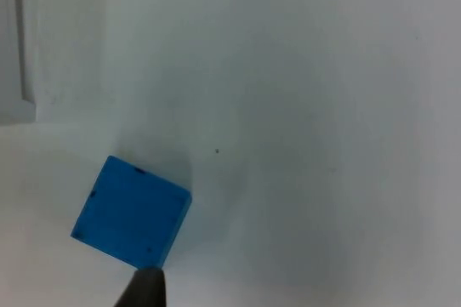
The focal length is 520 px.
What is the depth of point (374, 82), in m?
0.335
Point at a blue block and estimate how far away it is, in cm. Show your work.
Location: (134, 210)
Endpoints: (89, 194), (175, 235)
Apparent span = √((175 - 89)² + (235 - 194)²) = 95 px
Actual span ≈ 5.2 cm
Depth = focal length × actual span / apparent span = 520 × 5.2 / 95 = 28.5 cm
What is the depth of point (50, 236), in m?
0.332
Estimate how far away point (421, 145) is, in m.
0.327
